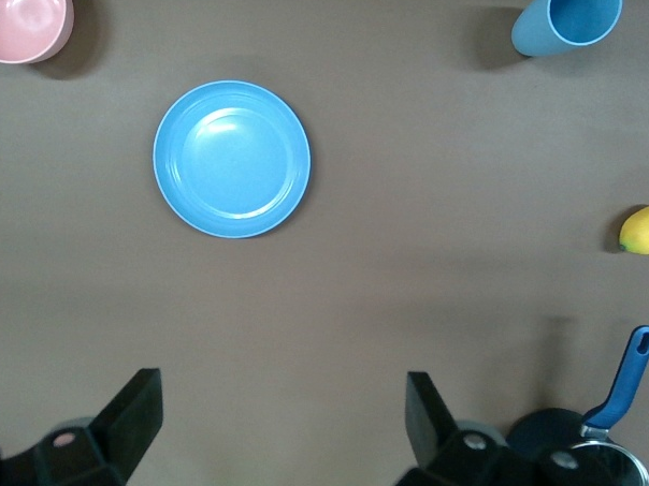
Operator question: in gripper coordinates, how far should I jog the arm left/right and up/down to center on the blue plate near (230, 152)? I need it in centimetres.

Left: 9.6 centimetres and up: 11.6 centimetres

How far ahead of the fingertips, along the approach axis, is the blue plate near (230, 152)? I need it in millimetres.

Approx. 395 millimetres

